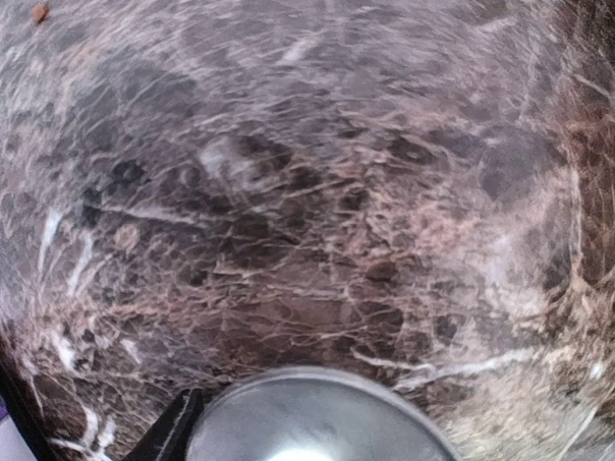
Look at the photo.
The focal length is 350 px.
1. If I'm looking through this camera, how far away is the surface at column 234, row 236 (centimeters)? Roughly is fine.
9 centimeters
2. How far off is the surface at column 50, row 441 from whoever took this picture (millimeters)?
103 millimeters
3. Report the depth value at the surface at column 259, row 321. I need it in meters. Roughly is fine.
0.09 meters
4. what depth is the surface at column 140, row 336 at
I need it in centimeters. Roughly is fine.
10 centimeters
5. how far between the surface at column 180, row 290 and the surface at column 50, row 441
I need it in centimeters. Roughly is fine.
11 centimeters
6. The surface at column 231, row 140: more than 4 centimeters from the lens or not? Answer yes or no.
Yes
